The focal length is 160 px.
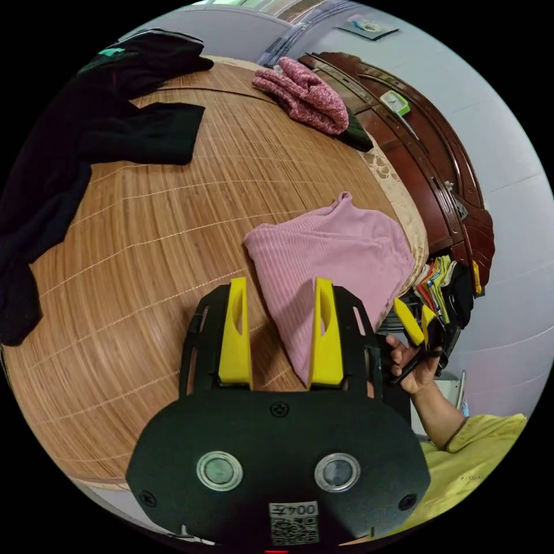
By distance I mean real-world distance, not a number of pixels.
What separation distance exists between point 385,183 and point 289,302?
1.150m

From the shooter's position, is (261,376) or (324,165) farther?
(324,165)

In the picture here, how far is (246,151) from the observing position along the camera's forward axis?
323mm

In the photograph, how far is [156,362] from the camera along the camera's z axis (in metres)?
0.163

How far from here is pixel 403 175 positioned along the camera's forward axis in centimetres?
83.4

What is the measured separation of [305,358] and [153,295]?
0.806ft

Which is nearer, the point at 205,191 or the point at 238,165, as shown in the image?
the point at 205,191

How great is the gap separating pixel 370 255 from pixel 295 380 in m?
0.385

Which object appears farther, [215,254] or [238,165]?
[238,165]

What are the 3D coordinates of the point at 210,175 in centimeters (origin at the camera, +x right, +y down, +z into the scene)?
(-13.1, -20.7, 26.3)

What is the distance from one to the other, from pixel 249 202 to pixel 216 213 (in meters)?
0.074

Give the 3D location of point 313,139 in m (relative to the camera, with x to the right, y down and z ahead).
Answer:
(0.150, -0.609, 0.530)

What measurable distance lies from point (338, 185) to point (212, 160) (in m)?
0.434

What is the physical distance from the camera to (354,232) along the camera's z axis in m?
0.415

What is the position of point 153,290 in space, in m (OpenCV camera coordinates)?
(-0.169, 0.012, 0.184)

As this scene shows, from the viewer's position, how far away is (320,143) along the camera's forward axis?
0.551 meters

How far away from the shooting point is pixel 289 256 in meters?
0.266

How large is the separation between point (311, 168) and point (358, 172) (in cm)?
43.4

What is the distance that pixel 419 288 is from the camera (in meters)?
0.836

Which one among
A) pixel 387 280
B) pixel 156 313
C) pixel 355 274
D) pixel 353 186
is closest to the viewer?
pixel 156 313

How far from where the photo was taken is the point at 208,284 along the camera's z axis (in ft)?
0.739

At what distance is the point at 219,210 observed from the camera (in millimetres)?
260

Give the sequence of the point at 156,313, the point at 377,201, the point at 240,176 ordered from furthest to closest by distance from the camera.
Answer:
1. the point at 377,201
2. the point at 240,176
3. the point at 156,313
